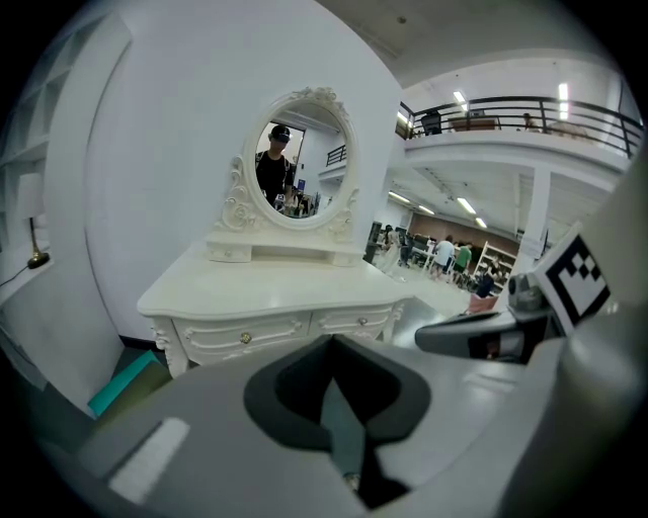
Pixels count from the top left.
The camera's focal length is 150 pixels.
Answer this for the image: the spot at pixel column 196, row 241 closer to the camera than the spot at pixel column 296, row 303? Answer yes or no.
No.
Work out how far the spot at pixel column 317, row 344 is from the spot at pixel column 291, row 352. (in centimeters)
They're about 2.0 centimeters apart.
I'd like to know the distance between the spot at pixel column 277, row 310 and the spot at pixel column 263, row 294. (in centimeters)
approx 7.1 centimeters
